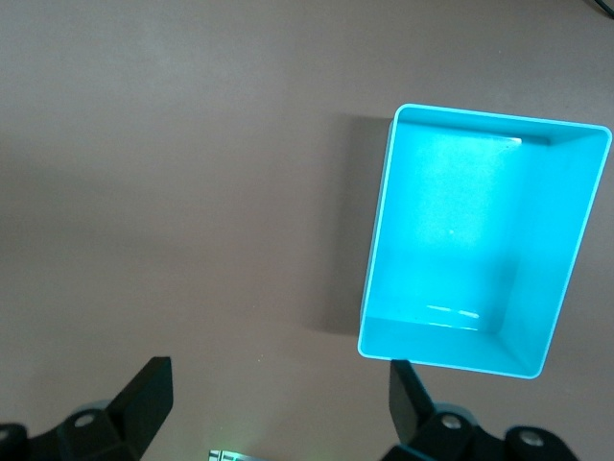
How far are pixel (598, 228) and pixel (168, 190) from each other, in centimeters? Format: JSON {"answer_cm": 63.1}
Which is more close to camera, pixel (598, 228) or pixel (273, 428)? Format: JSON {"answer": "pixel (598, 228)"}
Which one is closer up, pixel (352, 68) or pixel (217, 427)? Format: JSON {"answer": "pixel (352, 68)"}
Tell me the distance from the camera to pixel (367, 94). In centimeters, please. Format: JSON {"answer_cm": 50.8}
How far from pixel (89, 319) is pixel (352, 68), in centimeters? Format: JSON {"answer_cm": 57.7}
Estimate the real-world distance between pixel (367, 94) and pixel (217, 427). In centimeters, please. Format: JSON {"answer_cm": 60.6}
What distance is pixel (168, 190) from the camera at, in centimeters? Format: JSON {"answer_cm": 55.8}
